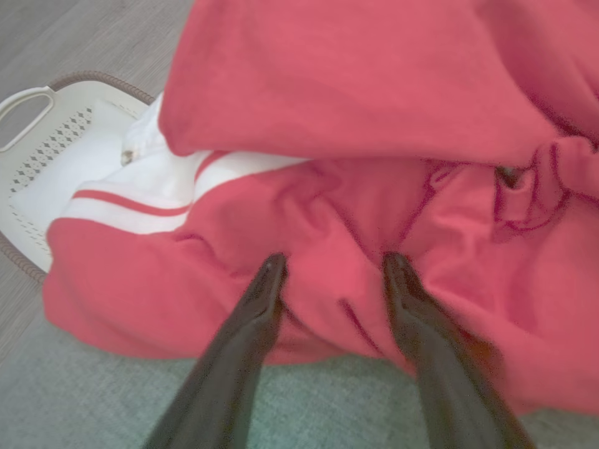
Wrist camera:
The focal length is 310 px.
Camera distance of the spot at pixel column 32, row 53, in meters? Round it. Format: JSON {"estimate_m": 0.71}
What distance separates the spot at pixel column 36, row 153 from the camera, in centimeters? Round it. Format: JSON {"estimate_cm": 49}
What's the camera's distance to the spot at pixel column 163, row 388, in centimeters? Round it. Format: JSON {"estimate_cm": 10}
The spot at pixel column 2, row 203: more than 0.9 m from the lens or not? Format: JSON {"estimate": false}
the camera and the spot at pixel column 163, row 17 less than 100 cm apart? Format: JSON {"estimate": true}
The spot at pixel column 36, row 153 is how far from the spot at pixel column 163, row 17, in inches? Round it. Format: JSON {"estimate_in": 17}
